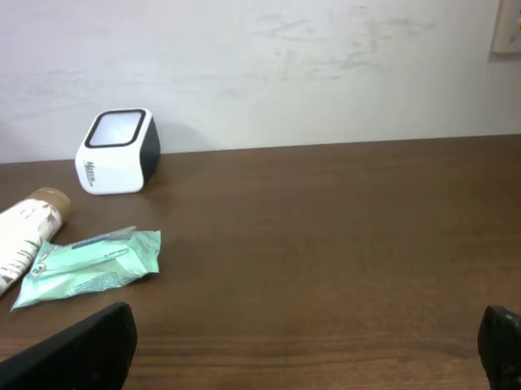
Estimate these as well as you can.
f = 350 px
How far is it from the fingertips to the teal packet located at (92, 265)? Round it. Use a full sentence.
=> The straight-line distance between the gripper tips and the teal packet located at (92, 265) is 31 centimeters.
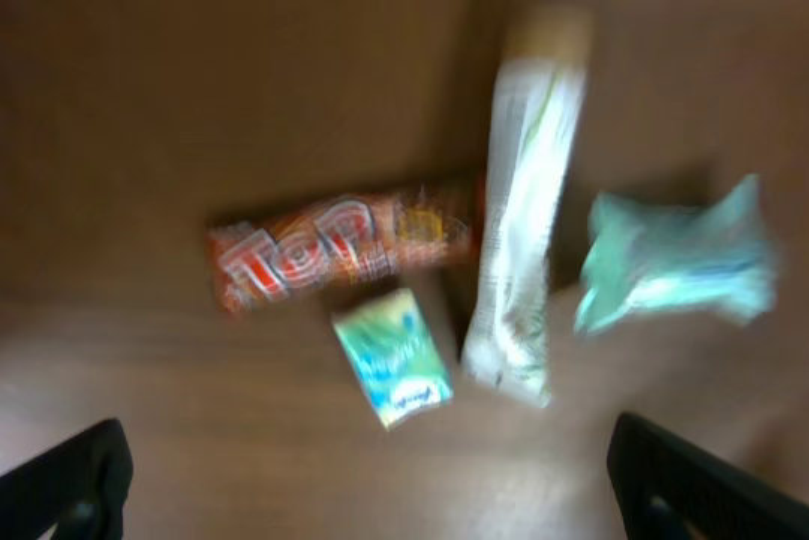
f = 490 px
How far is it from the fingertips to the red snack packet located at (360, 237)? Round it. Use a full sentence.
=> The straight-line distance between the gripper tips and the red snack packet located at (360, 237) is 20 centimeters.
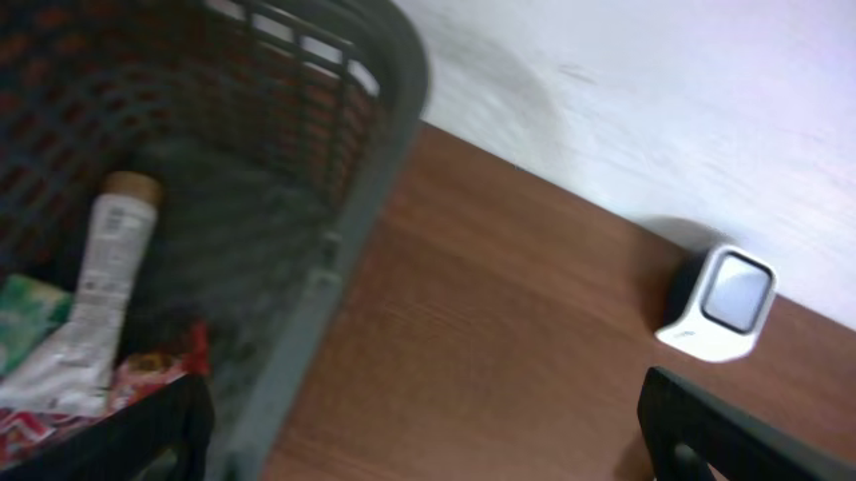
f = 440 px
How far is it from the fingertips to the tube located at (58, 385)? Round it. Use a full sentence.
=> The straight-line distance between the gripper tips and the tube located at (58, 385) is 39 centimeters.
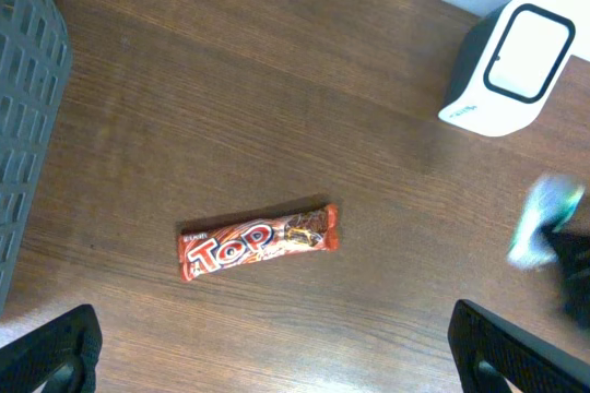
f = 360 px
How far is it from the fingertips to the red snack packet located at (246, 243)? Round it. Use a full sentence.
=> The straight-line distance between the gripper tips and the red snack packet located at (246, 243) is 29 centimeters.
